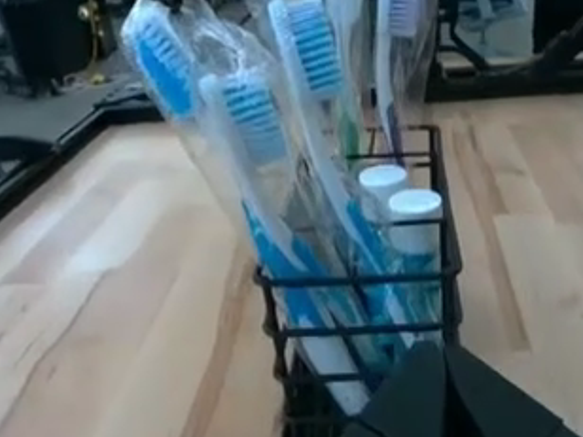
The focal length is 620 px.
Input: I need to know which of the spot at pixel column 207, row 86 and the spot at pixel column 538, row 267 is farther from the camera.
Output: the spot at pixel column 538, row 267
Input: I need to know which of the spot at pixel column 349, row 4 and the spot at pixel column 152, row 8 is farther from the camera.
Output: the spot at pixel column 349, row 4
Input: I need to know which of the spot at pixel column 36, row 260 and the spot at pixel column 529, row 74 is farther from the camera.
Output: the spot at pixel column 529, row 74
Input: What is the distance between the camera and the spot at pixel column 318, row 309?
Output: 26.4 centimetres
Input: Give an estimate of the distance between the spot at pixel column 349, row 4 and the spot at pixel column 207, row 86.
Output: 12.7 centimetres
